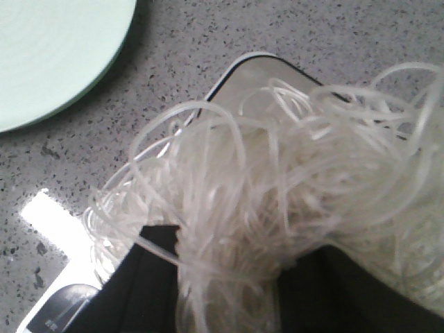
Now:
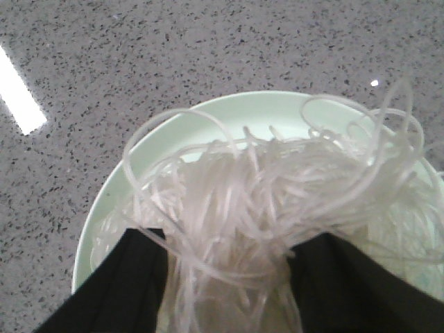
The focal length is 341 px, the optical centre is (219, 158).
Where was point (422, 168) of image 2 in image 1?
out of view
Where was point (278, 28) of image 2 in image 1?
out of view
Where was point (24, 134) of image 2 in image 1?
out of view
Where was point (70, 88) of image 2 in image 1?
out of view
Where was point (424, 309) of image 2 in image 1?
on the gripper
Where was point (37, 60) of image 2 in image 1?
out of view
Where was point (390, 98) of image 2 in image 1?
out of view
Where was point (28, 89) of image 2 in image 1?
out of view
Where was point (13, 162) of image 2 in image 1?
out of view
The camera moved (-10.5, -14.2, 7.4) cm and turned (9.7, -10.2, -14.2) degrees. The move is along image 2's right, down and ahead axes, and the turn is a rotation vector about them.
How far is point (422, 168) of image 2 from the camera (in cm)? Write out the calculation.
Same point in image 1: out of view, so can't triangulate
Depth by eye: about 17.0 cm
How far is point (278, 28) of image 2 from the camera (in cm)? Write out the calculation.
Same point in image 1: out of view, so can't triangulate
Depth by eye: about 23.4 cm
